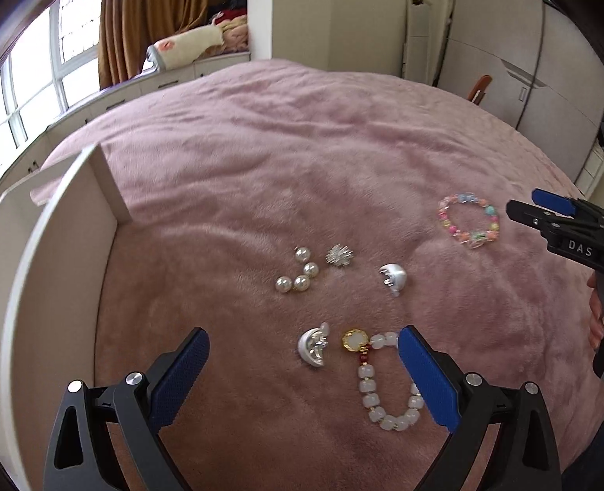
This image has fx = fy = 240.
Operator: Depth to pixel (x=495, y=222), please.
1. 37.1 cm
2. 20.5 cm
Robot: 2
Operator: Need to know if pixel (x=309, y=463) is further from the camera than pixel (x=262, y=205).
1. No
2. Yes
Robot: 1
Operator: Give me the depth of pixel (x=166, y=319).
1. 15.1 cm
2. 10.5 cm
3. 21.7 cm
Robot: 1
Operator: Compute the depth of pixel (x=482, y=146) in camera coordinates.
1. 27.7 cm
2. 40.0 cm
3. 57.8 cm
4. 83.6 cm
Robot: 2
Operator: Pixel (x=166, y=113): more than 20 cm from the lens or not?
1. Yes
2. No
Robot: 1
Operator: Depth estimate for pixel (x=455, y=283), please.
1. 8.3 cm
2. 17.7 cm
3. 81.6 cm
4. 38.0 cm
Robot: 2
